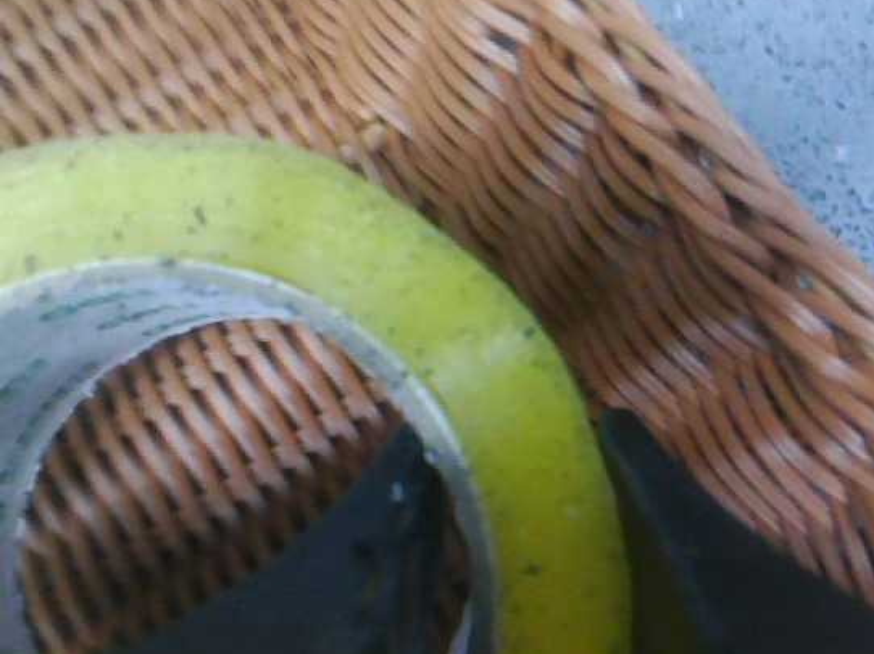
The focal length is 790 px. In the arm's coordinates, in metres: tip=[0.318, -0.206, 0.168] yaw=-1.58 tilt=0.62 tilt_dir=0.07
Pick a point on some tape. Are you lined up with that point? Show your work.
Tape: pixel (137, 240)
Where the gripper would land if lowered straight down: (514, 507)
Gap right in the picture ≈ -0.040 m
Gap up in the picture ≈ 0.027 m
Picture right, in the arm's axes = (cos(yaw), sin(yaw)) = (cos(-1.58), sin(-1.58)) = (-0.009, -1.000)
Picture up, in the arm's axes = (-sin(yaw), cos(yaw)) = (1.000, -0.009)
Move = gap right × picture right + gap up × picture up = -0.040 × (-0.009, -1.000) + 0.027 × (1.000, -0.009) = (0.027, 0.040) m
Target = tip + move = (0.318, -0.206) + (0.027, 0.040) = (0.345, -0.166) m
Distance to move = √(0.027² + 0.040²) = 0.048 m
Lined up (within 0.02 m)? 0.048 ≥ 0.02, so no
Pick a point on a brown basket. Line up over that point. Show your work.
Brown basket: pixel (478, 65)
Where the gripper would land if lowered straight down: (514, 507)
Gap right in the picture ≈ -0.009 m
Gap up in the picture ≈ 0.073 m
Picture right, in the arm's axes = (cos(yaw), sin(yaw)) = (cos(-1.58), sin(-1.58)) = (-0.009, -1.000)
Picture up, in the arm's axes = (-sin(yaw), cos(yaw)) = (1.000, -0.009)
Move = gap right × picture right + gap up × picture up = -0.009 × (-0.009, -1.000) + 0.073 × (1.000, -0.009) = (0.073, 0.008) m
Target = tip + move = (0.318, -0.206) + (0.073, 0.008) = (0.391, -0.198) m
Distance to move = √(0.073² + 0.008²) = 0.073 m
Lined up to begin with (within 0.02 m)? 0.073 ≥ 0.02, so no
